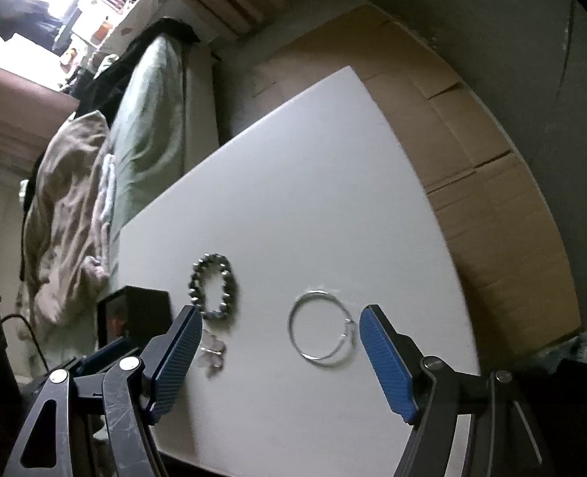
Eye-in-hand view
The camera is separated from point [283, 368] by 19.6 centimetres.
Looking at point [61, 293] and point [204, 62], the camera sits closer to point [61, 293].
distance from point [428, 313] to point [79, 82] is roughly 211.4 centimetres
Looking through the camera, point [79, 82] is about 113.2 centimetres away.
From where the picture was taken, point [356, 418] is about 15.4 centimetres away.
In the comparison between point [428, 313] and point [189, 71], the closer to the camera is point [428, 313].
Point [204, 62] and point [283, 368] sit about 136.1 centimetres from each other.
